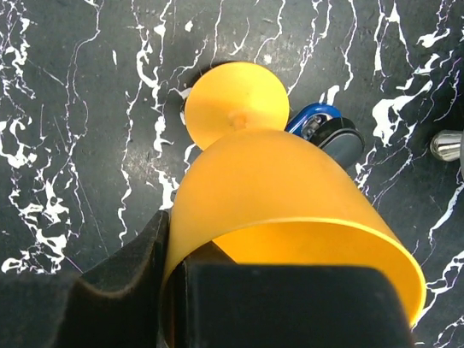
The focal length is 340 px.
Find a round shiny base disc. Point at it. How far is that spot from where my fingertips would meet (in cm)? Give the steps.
Where the fingertips would meet: at (172, 215), depth ≈ 14.9 cm
Round shiny base disc: at (238, 95), depth ≈ 23.2 cm
Ahead = object depth − fingertip depth = 23.2 − 14.9 = 8.3 cm
Right of the fingertips ≈ 4.1 cm
Down from the fingertips ≈ -7.3 cm
Total distance = √(ahead² + right² + down²) = √(8.3² + 4.1² + (-7.3)²) = 11.8 cm
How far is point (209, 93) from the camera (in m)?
0.235
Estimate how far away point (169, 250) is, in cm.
10.6
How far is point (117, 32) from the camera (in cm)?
24.4
